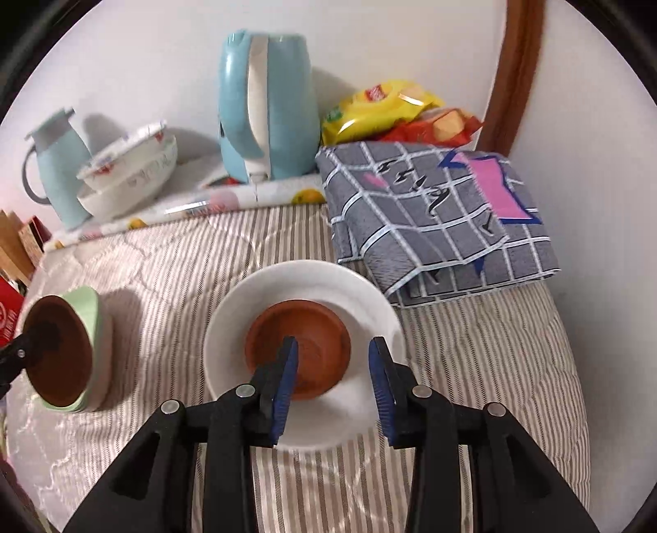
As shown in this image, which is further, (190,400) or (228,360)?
(190,400)

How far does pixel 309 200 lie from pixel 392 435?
26.3 centimetres

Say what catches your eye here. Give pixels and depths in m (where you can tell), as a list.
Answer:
- white bowl (369, 303): 0.165 m
- terracotta bowl (304, 344)

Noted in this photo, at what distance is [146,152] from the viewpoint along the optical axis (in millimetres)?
250

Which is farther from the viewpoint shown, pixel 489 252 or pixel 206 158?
pixel 206 158

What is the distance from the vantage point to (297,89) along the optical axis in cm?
23.5

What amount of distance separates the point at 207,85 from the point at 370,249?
1.303ft

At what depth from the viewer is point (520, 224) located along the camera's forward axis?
0.765 feet

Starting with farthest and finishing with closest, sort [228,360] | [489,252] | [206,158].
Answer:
[206,158] > [489,252] > [228,360]

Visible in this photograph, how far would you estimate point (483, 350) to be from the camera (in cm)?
19.6

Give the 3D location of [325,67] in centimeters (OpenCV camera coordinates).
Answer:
(-1.3, -34.3, 30.3)

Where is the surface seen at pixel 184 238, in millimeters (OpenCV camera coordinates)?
(-182, -51, 266)

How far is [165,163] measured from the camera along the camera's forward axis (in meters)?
0.278

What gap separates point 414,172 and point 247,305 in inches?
8.25

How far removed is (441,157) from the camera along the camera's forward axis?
0.784 feet

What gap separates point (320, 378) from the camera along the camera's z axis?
15.3 cm

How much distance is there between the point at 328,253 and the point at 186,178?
291 mm

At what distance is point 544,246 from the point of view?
0.713 feet
